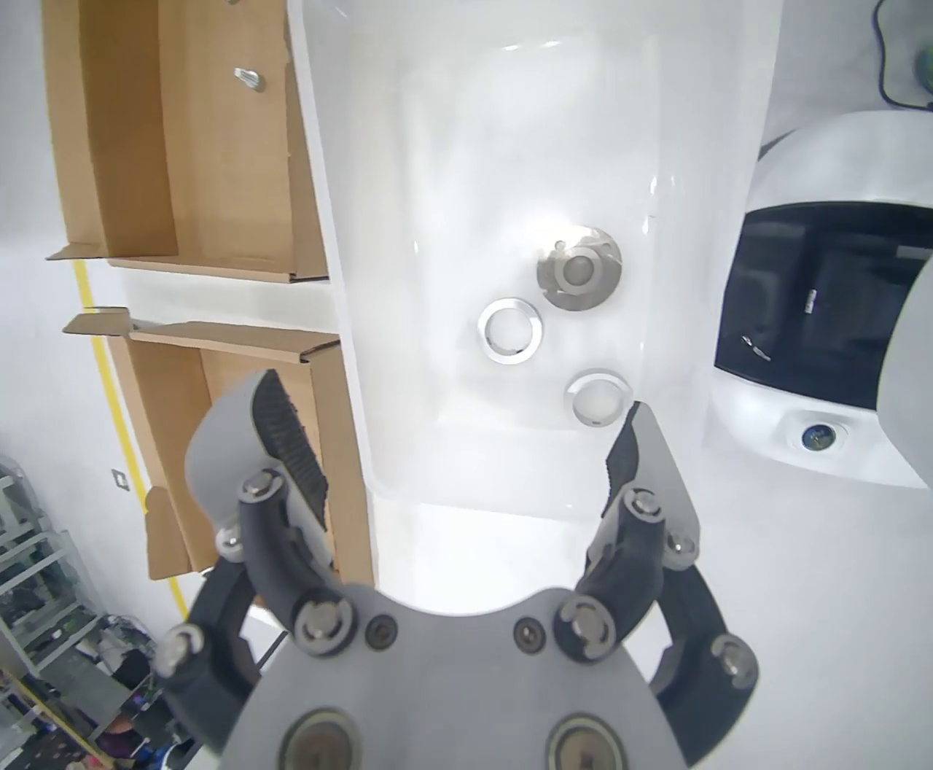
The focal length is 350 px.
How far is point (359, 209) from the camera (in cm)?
27.8
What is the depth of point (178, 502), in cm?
39.2
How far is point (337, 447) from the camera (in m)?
0.309
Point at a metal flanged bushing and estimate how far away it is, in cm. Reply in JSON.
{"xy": [500, 354], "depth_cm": 27.2}
